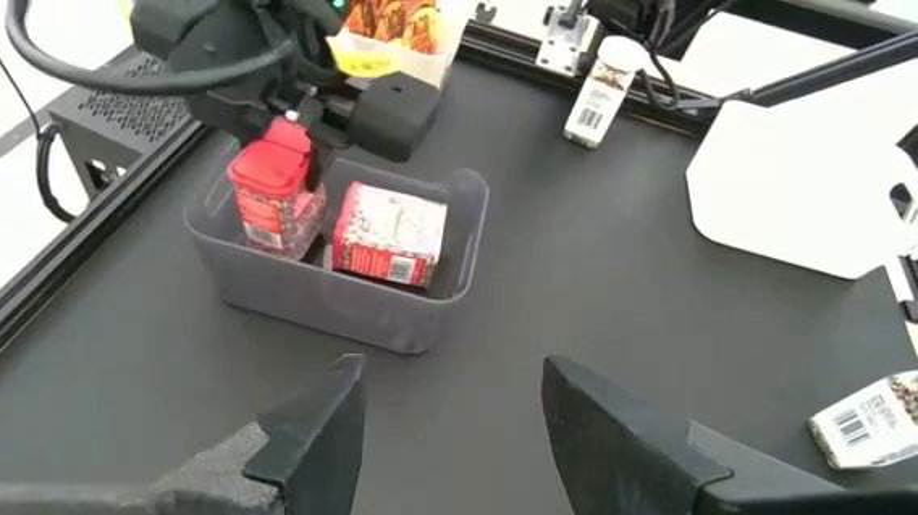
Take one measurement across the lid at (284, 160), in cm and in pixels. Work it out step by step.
Physical size ≈ 4.5 cm
Edges: (246, 147), (308, 169)
Size in the image = sqrt((308 - 246)^2 + (169 - 147)^2) = 66 px
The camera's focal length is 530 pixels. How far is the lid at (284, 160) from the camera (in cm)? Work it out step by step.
Distance from the camera = focal length * physical size / size in the image = 530 * 4.5 / 66 = 36.1 cm
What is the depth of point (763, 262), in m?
0.525
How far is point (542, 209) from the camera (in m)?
0.522
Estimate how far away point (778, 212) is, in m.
0.503
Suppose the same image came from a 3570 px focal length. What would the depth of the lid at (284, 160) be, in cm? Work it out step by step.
Distance from the camera = focal length * physical size / size in the image = 3570 * 4.5 / 66 = 243.4 cm
